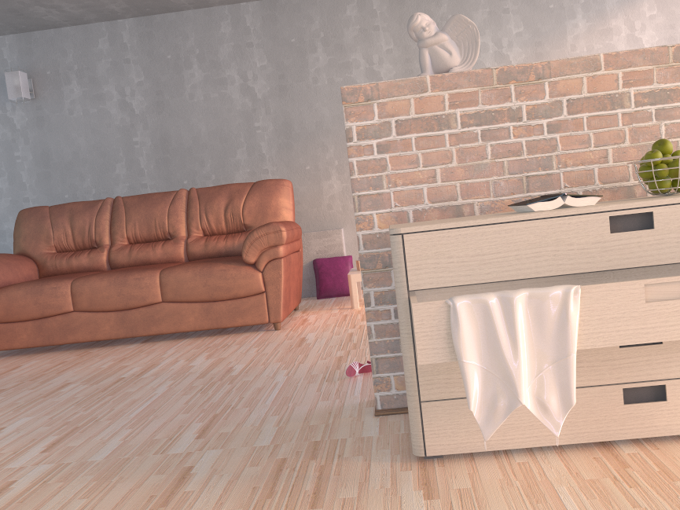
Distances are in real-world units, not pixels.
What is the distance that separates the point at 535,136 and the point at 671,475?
1.06 m

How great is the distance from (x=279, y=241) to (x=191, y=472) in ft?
7.69

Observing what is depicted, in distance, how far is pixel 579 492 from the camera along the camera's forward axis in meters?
1.51

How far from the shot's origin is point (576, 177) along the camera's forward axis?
2152mm

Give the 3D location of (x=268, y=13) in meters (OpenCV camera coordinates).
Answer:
(-0.59, -1.99, 5.80)

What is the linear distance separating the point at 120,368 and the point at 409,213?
2.06m

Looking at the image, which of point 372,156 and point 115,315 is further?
point 115,315

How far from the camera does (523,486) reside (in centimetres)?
158

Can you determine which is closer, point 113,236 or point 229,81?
point 113,236

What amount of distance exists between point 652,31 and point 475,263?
15.6 feet

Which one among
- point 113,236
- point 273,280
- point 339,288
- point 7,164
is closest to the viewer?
point 273,280

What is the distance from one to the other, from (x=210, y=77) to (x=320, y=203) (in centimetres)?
139

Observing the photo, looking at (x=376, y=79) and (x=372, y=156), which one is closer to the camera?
(x=372, y=156)

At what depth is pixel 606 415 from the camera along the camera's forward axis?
1742 mm

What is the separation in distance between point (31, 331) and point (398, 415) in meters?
2.96

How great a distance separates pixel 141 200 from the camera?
5.02 metres

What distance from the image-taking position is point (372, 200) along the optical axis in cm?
220

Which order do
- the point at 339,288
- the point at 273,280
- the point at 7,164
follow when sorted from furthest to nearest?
the point at 7,164 > the point at 339,288 > the point at 273,280

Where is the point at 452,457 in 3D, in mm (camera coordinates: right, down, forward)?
(294, 530, 1806)

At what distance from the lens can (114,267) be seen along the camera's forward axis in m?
4.87

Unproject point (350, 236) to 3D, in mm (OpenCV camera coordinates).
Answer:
(86, -158, 5880)

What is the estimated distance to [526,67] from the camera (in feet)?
7.03

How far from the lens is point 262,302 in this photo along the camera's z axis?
419cm
